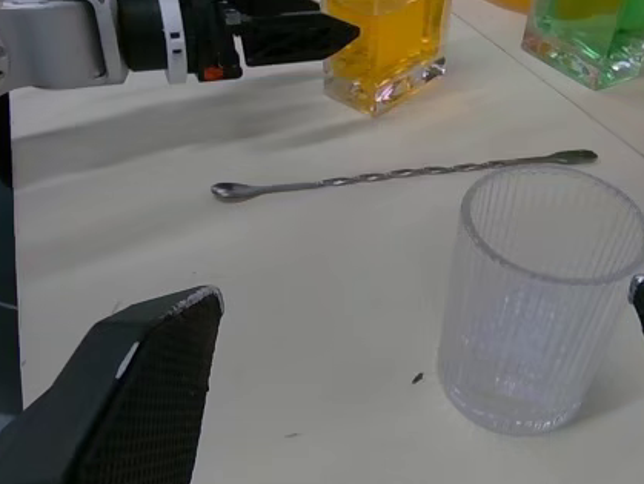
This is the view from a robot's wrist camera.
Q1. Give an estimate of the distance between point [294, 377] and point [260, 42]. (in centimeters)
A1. around 21.7 centimeters

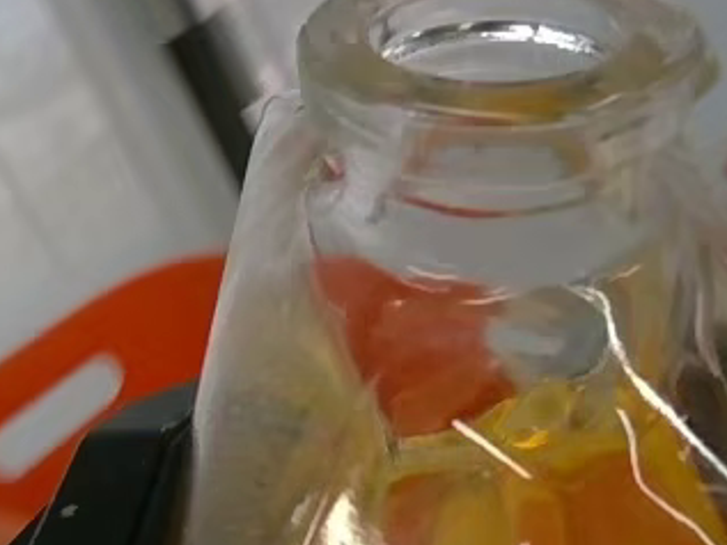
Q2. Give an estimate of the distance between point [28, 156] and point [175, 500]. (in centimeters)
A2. around 62.4 centimeters

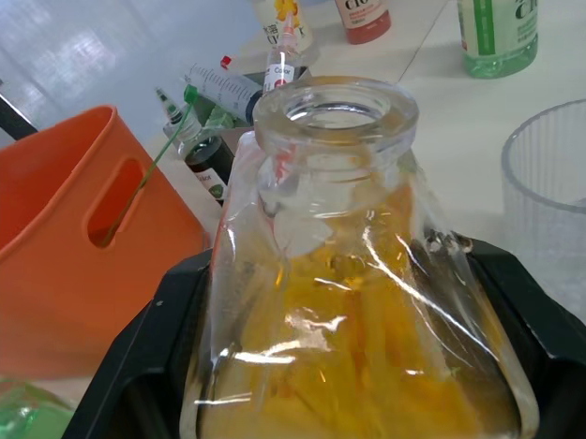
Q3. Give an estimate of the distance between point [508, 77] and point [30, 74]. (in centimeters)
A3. around 68.8 centimeters

